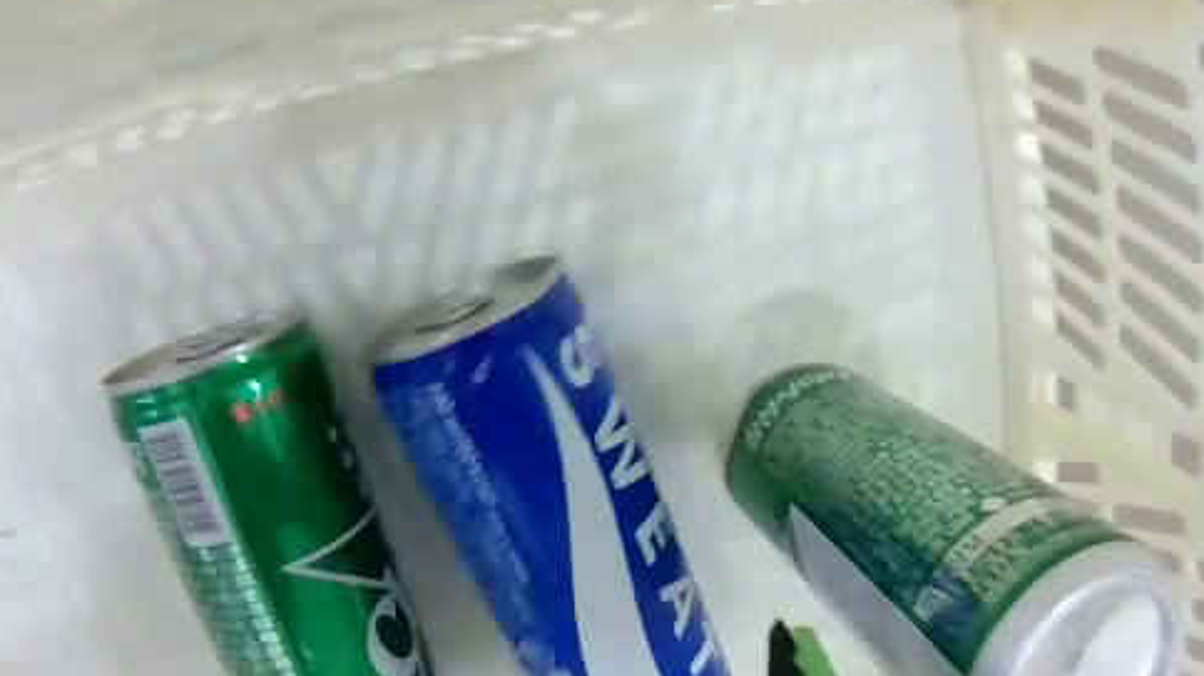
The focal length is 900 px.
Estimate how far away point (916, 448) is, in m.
0.179
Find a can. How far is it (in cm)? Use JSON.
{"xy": [491, 374], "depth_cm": 17.9}
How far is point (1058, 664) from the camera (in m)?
0.126
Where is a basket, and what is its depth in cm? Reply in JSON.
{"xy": [929, 100], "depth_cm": 22.1}
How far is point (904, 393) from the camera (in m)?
0.248
